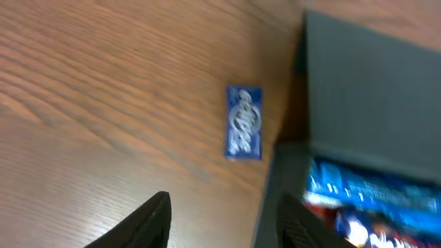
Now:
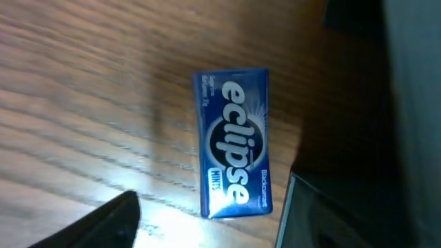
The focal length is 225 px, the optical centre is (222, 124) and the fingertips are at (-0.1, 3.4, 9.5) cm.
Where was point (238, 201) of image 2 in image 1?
[245, 150]
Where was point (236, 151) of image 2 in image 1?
[245, 123]
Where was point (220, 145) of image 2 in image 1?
[237, 119]
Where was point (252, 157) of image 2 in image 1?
[253, 127]
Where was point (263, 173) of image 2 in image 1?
[258, 136]
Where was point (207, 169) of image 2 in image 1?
[229, 129]
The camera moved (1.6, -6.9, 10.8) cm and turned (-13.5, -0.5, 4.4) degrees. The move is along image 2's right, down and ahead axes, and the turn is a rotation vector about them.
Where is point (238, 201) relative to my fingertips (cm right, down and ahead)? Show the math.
Match in image 1: (245, 150)
Lens distortion: small
Without the rotation = (245, 150) rotated by (13.5, 0.5, -4.4) degrees = (247, 95)
Disparity in y = 95 - 201 = -106 px
Pixels from centre = 95 - 124 = -29 px
Depth = (focal length · move down - pixels from centre · move ahead) / disparity = (225 · (-6.9) - (-29) · 10.8) / (-106) = (-1552.5 - (-313.2)) / (-106) = -1239.3 / (-106) = 11.7 cm
Right of the camera = (x - centre x) · depth / focal length = (238 - 222) · 11.7 / 225 = 0.8 cm
Down from the camera = (y - centre y) · depth / focal length = (201 - 124) · 11.7 / 225 = 4.0 cm
Offset = (right, down, depth) - fingertips = (0.8, 4.0, 11.7) - (-0.1, 3.4, 9.5) = (0.9, 0.6, 2.2) cm
If I closed now, would that point be between the fingertips? no
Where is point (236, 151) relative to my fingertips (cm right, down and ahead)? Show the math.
Match in image 1: (245, 123)
Lens distortion: small
Without the rotation = (245, 123) rotated by (13.5, 0.5, -4.4) degrees = (245, 67)
Disparity in y = 67 - 151 = -84 px
Pixels from centre = 67 - 124 = -57 px
Depth = (focal length · move down - pixels from centre · move ahead) / disparity = (225 · (-6.9) - (-57) · 10.8) / (-84) = (-1552.5 - (-615.6)) / (-84) = -936.9 / (-84) = 11.2 cm
Right of the camera = (x - centre x) · depth / focal length = (236 - 222) · 11.2 / 225 = 0.7 cm
Down from the camera = (y - centre y) · depth / focal length = (151 - 124) · 11.2 / 225 = 1.3 cm
Offset = (right, down, depth) - fingertips = (0.7, 1.3, 11.2) - (-0.1, 3.4, 9.5) = (0.8, -2.1, 1.7) cm
If I closed now, would that point be between the fingertips? no
